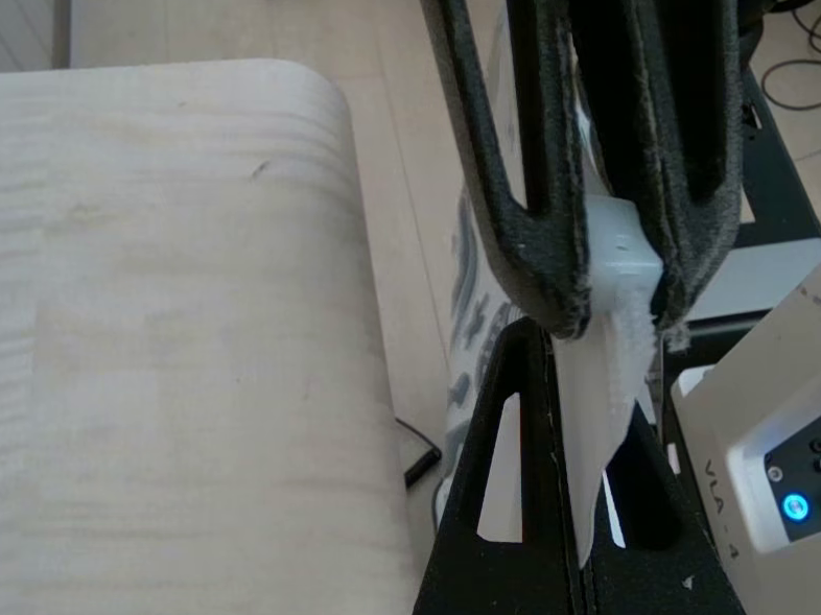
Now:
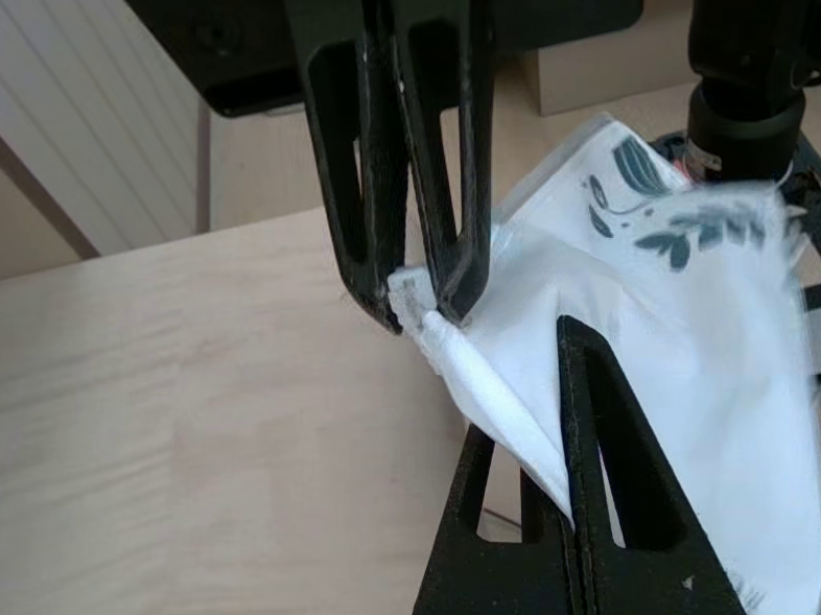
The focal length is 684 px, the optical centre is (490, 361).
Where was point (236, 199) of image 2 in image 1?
[103, 22]
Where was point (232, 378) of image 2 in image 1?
[113, 256]
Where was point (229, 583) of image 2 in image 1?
[105, 499]
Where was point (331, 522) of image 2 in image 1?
[231, 438]
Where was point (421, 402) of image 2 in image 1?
[342, 310]
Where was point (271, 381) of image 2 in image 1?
[162, 265]
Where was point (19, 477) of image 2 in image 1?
out of view
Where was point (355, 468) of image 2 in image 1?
[262, 378]
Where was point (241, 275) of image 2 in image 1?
[127, 128]
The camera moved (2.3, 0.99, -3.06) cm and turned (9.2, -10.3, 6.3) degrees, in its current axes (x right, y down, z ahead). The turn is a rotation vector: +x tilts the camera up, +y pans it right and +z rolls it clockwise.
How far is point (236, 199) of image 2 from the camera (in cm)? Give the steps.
In image 1: (103, 22)
Lens distortion: small
Without the rotation = (103, 22) rotated by (-9.2, 10.3, -6.3) degrees = (244, 202)
Disparity in x = 244 - 236 = 8 px, too small to triangulate
Estimated depth ≈ 156.3 cm
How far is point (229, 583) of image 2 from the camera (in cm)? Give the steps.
In image 1: (105, 499)
Lens distortion: small
Without the rotation = (105, 499) rotated by (-9.2, 10.3, -6.3) degrees = (261, 637)
Disparity in y = 637 - 583 = 54 px
Pixels from centre = 637 - 361 = 276 px
Depth = (focal length × move down - pixels from centre × move ahead) / disparity = (684 × 0.99 - 276 × (-3.06)) / 54 = (677.16 - (-844.56)) / 54 = 1521.72 / 54 = 28.2 cm
